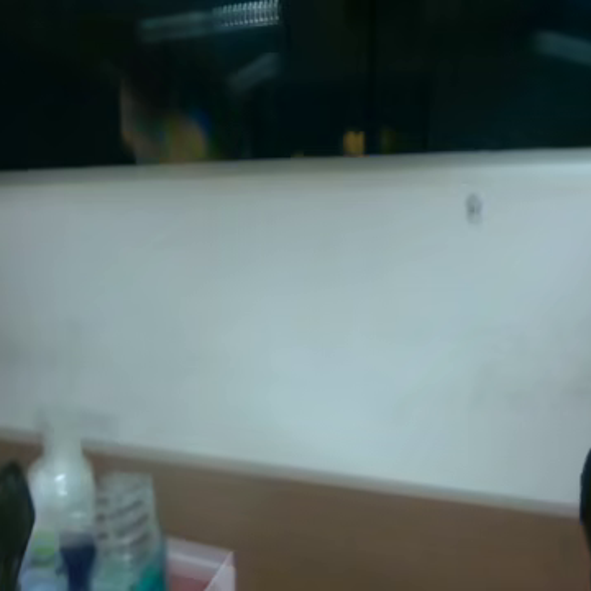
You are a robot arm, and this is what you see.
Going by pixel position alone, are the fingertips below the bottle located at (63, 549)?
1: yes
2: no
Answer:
2
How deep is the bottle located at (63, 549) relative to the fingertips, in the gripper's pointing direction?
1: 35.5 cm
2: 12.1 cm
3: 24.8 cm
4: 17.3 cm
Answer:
4
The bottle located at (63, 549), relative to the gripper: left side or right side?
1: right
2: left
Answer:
2
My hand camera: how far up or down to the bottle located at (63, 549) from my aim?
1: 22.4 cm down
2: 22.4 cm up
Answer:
1
